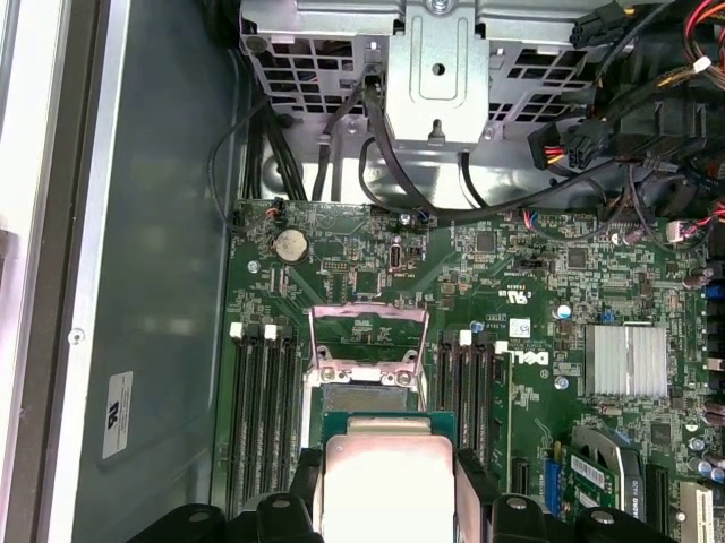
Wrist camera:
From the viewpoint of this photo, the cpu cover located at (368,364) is 27 centimeters away.
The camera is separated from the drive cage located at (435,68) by 21 centimeters.
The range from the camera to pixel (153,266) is 19 centimeters.
